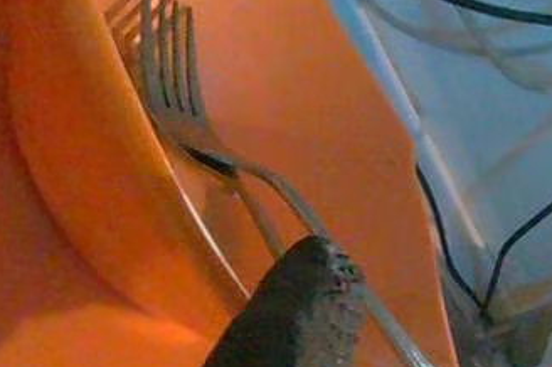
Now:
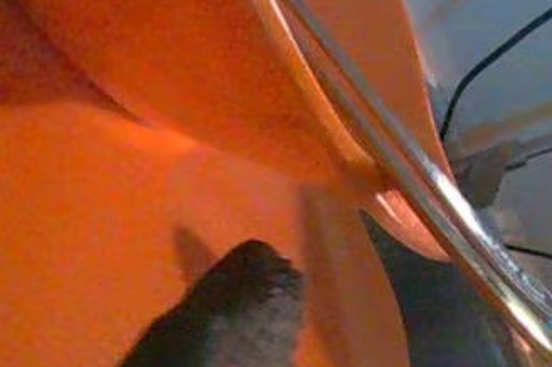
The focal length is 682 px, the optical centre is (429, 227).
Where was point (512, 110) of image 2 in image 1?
out of view
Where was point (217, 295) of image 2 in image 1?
on the gripper
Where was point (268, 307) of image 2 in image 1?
on the gripper
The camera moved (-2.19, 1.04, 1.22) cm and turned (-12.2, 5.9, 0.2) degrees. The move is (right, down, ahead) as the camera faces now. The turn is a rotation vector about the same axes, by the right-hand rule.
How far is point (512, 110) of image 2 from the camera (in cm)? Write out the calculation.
Same point in image 1: out of view, so can't triangulate
Depth ≈ 60.7 cm
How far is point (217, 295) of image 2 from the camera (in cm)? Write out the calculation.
Same point in image 1: it moves with the camera, so can't triangulate
Depth ≈ 8.0 cm
